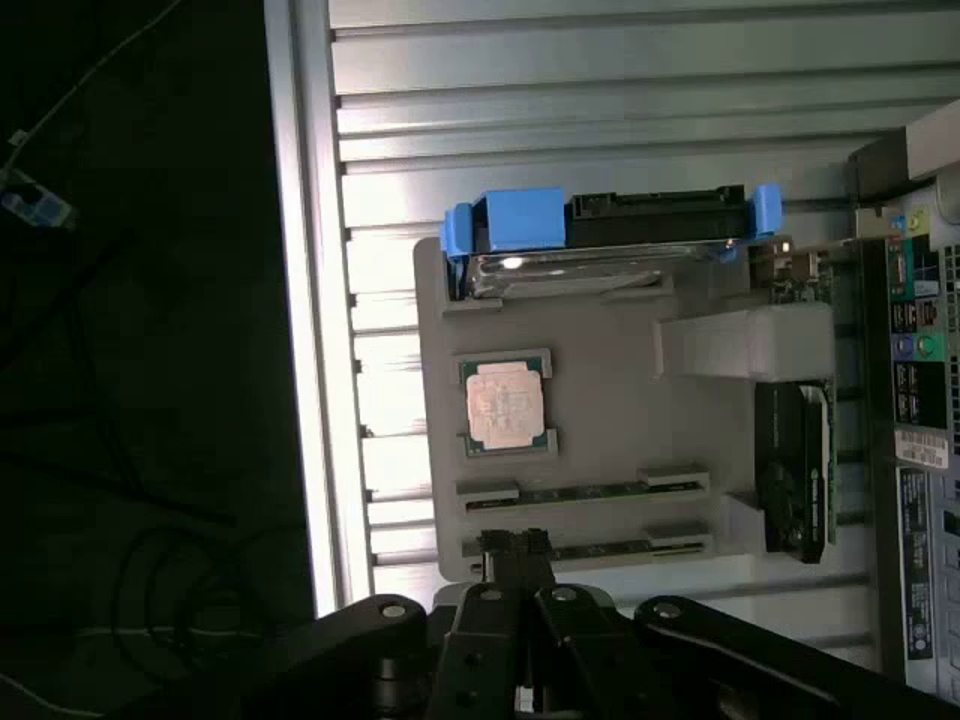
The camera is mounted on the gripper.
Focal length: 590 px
(1) Does the silver processor chip at x=504, y=393 fit in 2.2 cm of space side to side?
Solution: no
